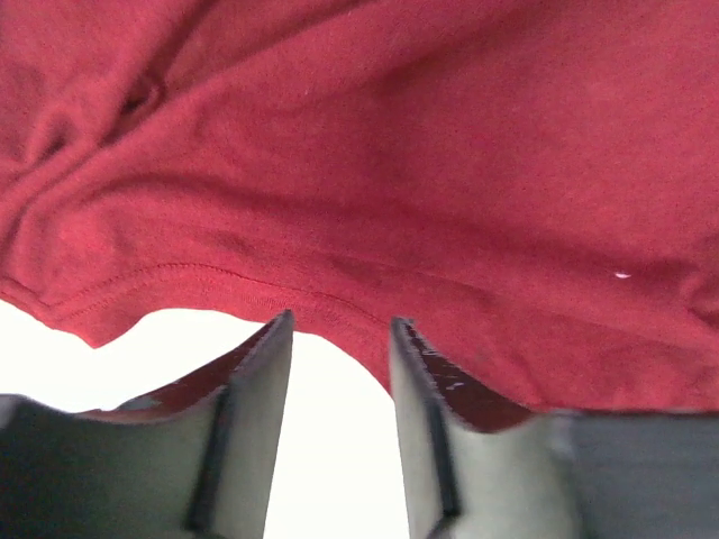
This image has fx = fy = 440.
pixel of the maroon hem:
(x=225, y=286)
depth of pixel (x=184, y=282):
19 centimeters
